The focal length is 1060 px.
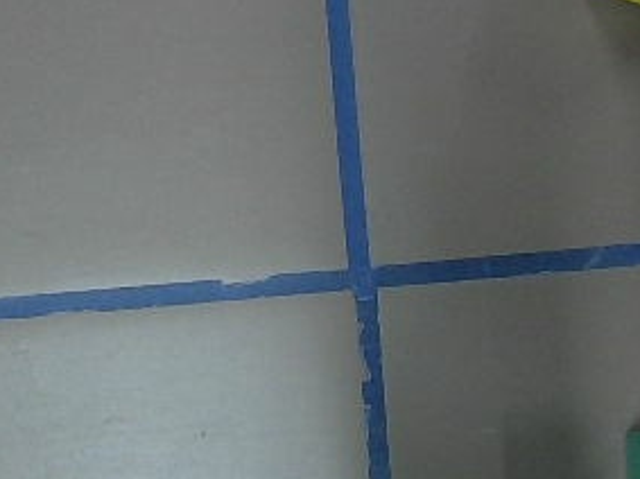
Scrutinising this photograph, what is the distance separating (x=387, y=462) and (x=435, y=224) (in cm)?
10.9

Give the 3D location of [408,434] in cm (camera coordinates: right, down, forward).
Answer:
(4.0, 8.8, 47.1)

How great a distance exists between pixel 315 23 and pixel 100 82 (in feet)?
0.31

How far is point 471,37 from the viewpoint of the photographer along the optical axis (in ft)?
1.51

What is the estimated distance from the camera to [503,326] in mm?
468

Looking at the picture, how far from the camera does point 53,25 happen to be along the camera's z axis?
0.46 m

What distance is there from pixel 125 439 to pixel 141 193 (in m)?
0.11

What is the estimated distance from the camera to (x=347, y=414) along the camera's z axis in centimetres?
47.0

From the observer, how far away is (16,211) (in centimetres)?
46.7

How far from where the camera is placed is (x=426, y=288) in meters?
0.47

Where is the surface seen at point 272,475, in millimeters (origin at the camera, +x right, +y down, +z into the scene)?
(-22, 107, 472)

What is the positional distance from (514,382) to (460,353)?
28 millimetres

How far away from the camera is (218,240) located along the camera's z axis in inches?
18.41

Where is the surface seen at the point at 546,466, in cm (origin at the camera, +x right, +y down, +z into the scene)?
(10.2, 10.3, 47.1)

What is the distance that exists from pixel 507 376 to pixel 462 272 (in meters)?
0.05

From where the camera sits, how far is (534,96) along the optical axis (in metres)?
0.46

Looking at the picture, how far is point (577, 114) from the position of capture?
46.3cm

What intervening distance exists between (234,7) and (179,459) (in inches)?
7.85
